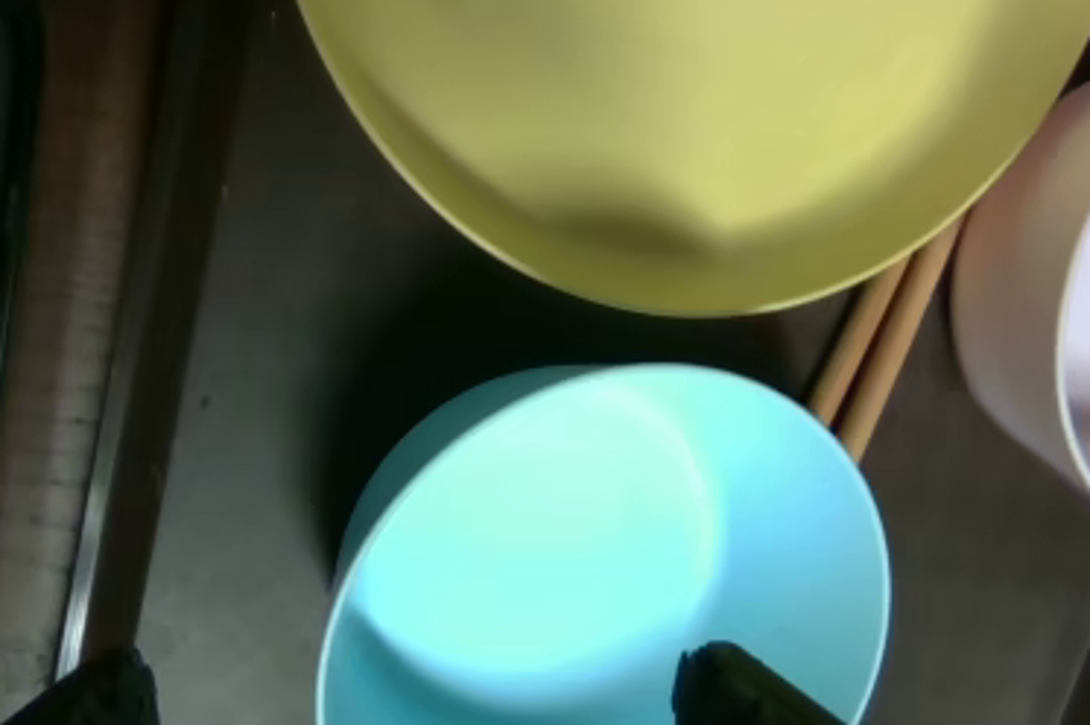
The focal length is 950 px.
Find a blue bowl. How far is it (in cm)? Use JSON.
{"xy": [594, 559], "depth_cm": 22.8}
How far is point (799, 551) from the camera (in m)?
0.212
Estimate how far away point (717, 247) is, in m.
0.215
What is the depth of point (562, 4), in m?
0.197
